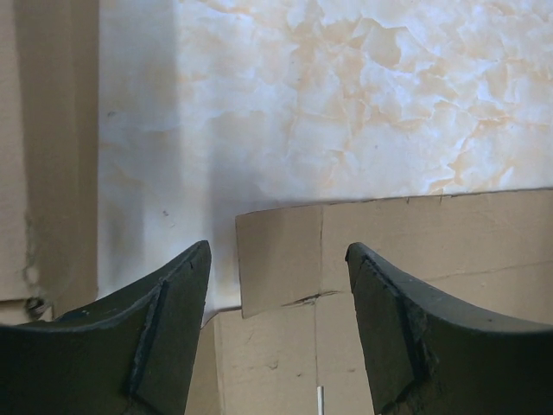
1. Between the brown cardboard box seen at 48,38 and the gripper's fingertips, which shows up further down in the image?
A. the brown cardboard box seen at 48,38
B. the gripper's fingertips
B
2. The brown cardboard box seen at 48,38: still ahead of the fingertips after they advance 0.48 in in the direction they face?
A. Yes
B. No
A
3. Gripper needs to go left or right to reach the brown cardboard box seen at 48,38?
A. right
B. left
B
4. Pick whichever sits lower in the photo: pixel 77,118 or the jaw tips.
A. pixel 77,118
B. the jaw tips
B
